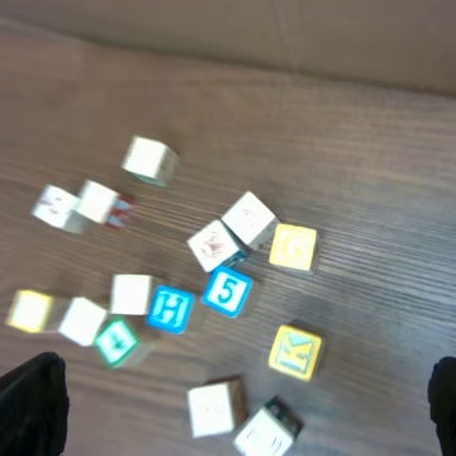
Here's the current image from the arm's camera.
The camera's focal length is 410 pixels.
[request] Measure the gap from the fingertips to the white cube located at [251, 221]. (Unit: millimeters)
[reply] Around 217 millimeters
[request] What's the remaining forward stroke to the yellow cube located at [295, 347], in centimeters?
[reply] Around 14.7 centimeters
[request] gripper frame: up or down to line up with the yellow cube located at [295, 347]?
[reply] Down
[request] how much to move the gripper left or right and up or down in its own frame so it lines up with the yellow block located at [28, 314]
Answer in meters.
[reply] Left 0.191 meters and down 0.136 meters
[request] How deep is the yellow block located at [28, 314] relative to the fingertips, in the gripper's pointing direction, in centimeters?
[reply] Around 20.5 centimeters
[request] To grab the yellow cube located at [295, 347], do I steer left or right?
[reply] Right
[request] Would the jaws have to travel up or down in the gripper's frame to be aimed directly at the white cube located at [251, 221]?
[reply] Down
